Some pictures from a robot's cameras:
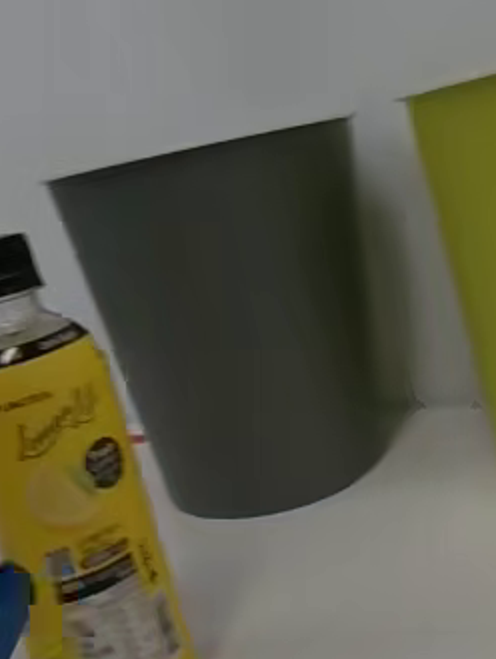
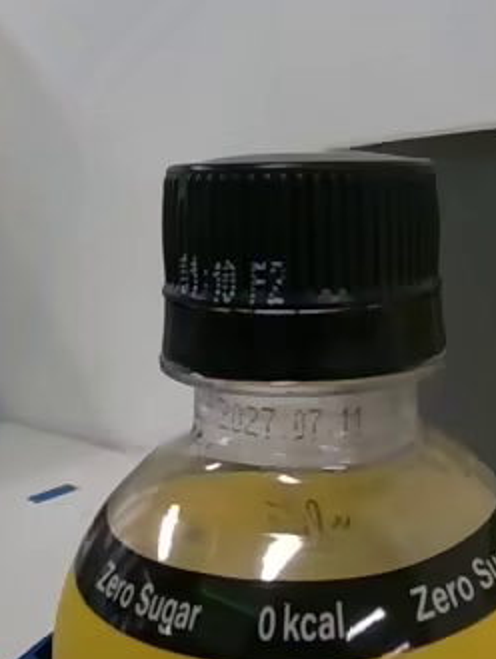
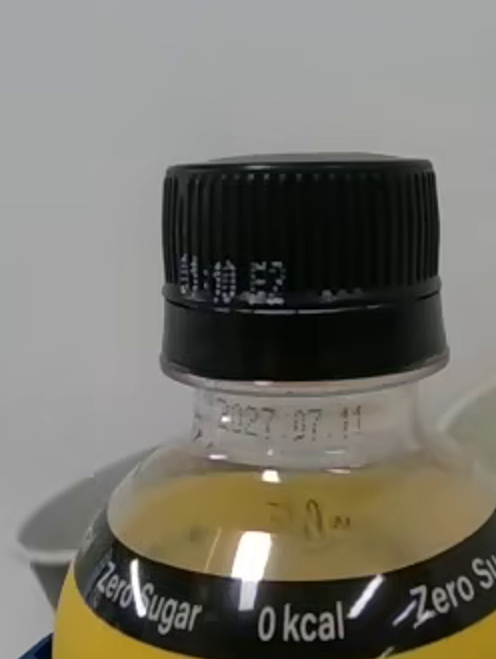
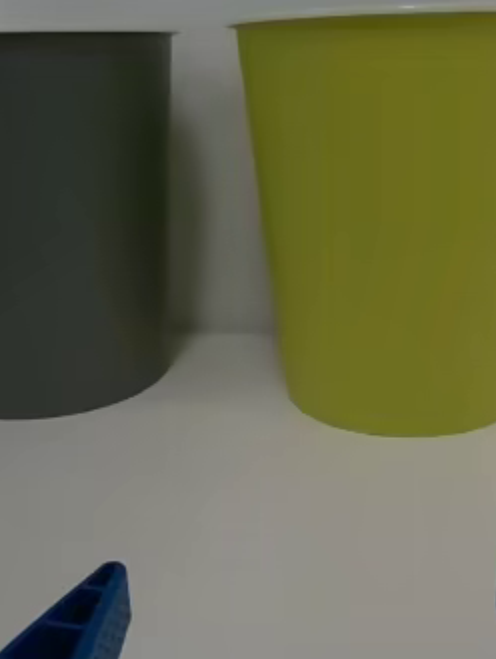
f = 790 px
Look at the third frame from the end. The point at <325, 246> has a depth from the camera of 9.1cm.
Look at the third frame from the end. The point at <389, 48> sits 46.3cm from the camera.
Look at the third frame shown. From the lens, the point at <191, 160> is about 49.3cm away.
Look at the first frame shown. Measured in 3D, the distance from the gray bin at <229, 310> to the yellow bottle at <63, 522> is 18.7cm.
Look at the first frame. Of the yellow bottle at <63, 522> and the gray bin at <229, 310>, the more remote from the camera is the gray bin.
